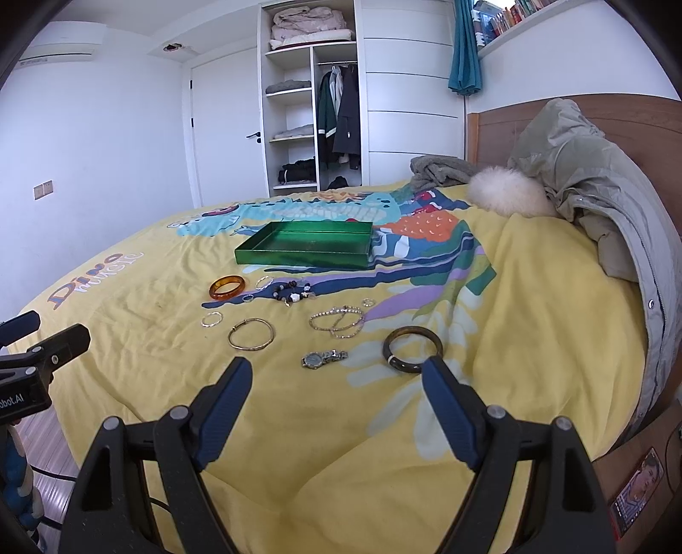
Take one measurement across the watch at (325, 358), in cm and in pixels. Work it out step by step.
Actual size ≈ 5.7 cm
Edge pixels: (302, 362), (347, 356)
Size in the image = √((347 - 302)² + (362 - 356)²) = 45 px
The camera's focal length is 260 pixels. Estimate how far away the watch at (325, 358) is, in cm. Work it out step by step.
Distance from the camera = focal length · actual size / size in the image = 260 · 5.7 / 45 = 32.9 cm
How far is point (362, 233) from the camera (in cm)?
70.1
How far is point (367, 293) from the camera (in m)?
0.440
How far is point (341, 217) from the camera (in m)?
0.797
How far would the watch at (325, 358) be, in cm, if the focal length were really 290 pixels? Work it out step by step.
Distance from the camera = focal length · actual size / size in the image = 290 · 5.7 / 45 = 36.7 cm
